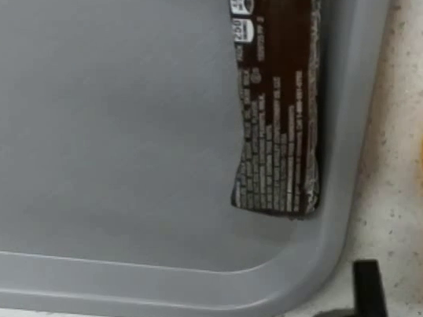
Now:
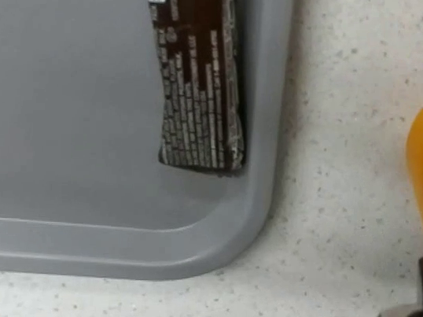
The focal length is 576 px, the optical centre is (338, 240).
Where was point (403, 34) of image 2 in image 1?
out of view
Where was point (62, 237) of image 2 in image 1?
[123, 278]
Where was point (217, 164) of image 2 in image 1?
[291, 207]
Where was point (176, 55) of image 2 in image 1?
[259, 96]
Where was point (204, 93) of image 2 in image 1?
[285, 135]
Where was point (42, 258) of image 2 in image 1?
[102, 299]
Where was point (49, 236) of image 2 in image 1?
[109, 276]
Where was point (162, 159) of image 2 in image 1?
[234, 202]
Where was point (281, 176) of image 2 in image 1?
[352, 218]
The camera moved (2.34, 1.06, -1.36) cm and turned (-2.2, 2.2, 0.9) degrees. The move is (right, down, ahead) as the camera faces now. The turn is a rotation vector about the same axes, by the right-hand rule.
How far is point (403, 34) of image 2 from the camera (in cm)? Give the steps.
Same point in image 1: out of view, so can't triangulate
Depth: about 24.0 cm
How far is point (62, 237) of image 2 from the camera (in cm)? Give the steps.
Same point in image 1: (123, 278)
Lens distortion: small
With the camera's turn undone = (123, 278) rotated by (2.2, -2.2, -0.9) degrees = (98, 260)
Shift in x = 98 - 62 = 36 px
Pixels from centre = 98 - 338 = -240 px
Depth = (focal length * move right - pixels from centre * move ahead) / shift = (576 * 2.34 - (-240) * (-1.36)) / 36 = (1347.84 - 326.4) / 36 = 1021.44 / 36 = 28.4 cm
